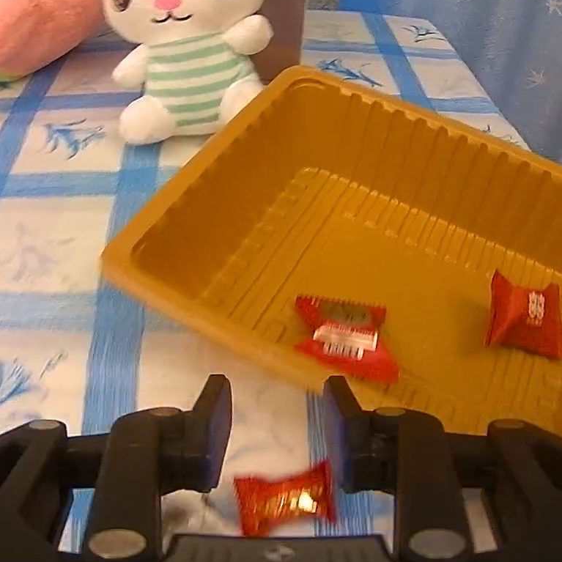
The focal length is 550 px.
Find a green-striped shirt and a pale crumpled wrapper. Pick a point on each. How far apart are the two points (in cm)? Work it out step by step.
Green-striped shirt: at (197, 82), depth ~ 37.2 cm
Pale crumpled wrapper: at (190, 514), depth ~ 22.0 cm
Difference in the image plane ~ 23.7 cm
Depth difference = 37.2 - 22.0 = 15.2 cm
Straight-line distance = sqrt(difference in the image plane**2 + depth difference**2) = sqrt(23.7**2 + 15.2**2) = 28.2 cm
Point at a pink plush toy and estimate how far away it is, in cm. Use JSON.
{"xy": [29, 4], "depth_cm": 39.7}
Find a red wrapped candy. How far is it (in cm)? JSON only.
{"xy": [286, 499], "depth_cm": 23.2}
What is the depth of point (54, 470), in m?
0.082
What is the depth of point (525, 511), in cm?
6.6
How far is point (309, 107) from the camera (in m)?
0.368
